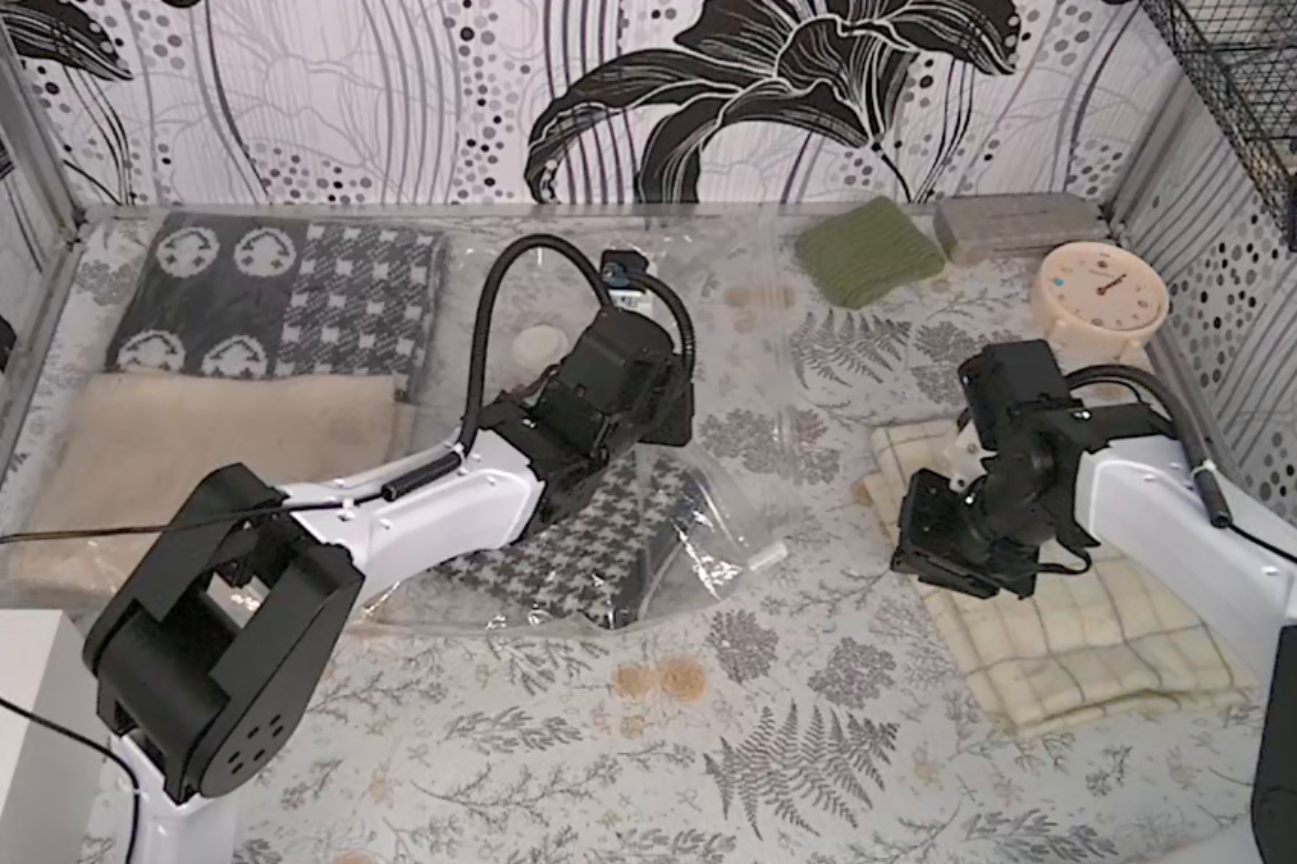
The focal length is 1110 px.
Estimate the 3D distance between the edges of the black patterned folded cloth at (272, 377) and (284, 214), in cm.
18.1
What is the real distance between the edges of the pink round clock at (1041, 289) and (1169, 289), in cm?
12.8
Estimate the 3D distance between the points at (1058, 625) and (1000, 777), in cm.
12.6
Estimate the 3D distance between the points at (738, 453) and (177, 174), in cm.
68.4
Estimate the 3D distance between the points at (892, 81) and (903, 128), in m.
0.066
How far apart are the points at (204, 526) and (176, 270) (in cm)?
66.9
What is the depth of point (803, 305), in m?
1.147
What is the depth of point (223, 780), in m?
0.514
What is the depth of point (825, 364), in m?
1.101
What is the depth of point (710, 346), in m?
1.120
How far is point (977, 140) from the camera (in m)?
1.212
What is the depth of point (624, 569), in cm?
90.0
